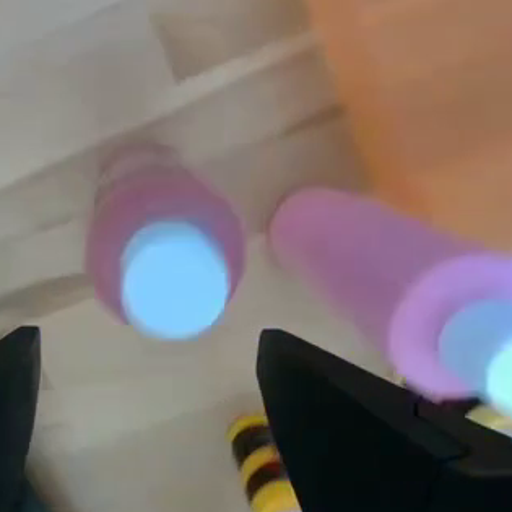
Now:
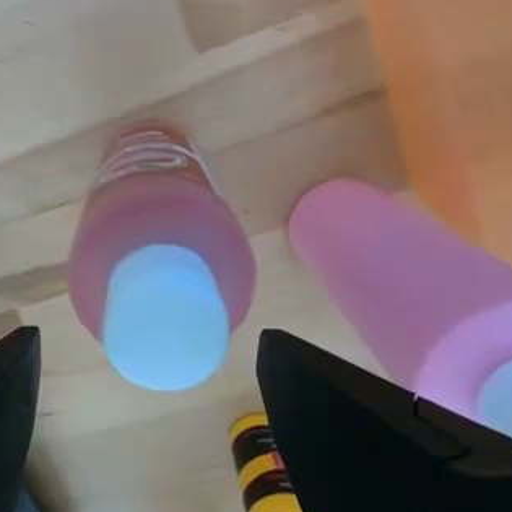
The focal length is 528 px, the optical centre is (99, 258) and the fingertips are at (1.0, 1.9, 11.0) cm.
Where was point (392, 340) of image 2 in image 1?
[363, 304]
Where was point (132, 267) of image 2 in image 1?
[143, 240]
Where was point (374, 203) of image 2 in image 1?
[343, 203]
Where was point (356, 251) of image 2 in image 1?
[329, 241]
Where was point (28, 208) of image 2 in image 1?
[33, 226]
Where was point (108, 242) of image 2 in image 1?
[119, 224]
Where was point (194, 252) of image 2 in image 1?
[194, 226]
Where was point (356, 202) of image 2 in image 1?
[327, 204]
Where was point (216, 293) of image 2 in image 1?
[215, 255]
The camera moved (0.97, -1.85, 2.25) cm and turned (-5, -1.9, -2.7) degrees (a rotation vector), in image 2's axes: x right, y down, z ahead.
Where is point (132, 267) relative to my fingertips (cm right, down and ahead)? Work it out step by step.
Same point in image 1: (143, 240)
Lens distortion: small
Without the rotation = (143, 240) rotated by (5, 1.9, 2.7) degrees = (163, 196)
Parallax in y = 196 - 267 = -71 px
Pixels from centre = 196 - 258 = -62 px
Depth = (focal length * move down - pixels from centre * move ahead) / parallax = (528 * (-1.85) - (-62) * 2.25) / (-71) = (-976.8 - (-139.5)) / (-71) = -837.3 / (-71) = 11.8 cm
Right of the camera = (x - centre x) * depth / focal length = (132 - 99) * 11.8 / 528 = 0.7 cm
Down from the camera = (y - centre y) * depth / focal length = (267 - 258) * 11.8 / 528 = 0.2 cm
Offset = (right, down, depth) - fingertips = (0.7, 0.2, 11.8) - (1.0, 1.9, 11.0) = (-0.3, -1.7, 0.8) cm
Between the fingers? maybe
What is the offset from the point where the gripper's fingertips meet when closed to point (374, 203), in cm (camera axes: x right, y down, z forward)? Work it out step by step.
Same point in image 1: (343, 203)
Lens distortion: small
Without the rotation = (343, 203) rotated by (5, 1.9, 2.7) degrees = (371, 167)
Parallax in y = 167 - 203 = -36 px
Pixels from centre = 167 - 258 = -91 px
Depth = (focal length * move down - pixels from centre * move ahead) / parallax = (528 * (-1.85) - (-91) * 2.25) / (-36) = (-976.8 - (-204.75)) / (-36) = -772.05 / (-36) = 21.4 cm
Right of the camera ~ 11.3 cm
Down from the camera ~ -2.2 cm
Offset = (right, down, depth) - fingertips = (11.3, -2.2, 21.4) - (1.0, 1.9, 11.0) = (10.3, -4.1, 10.4) cm
Between the fingers? no
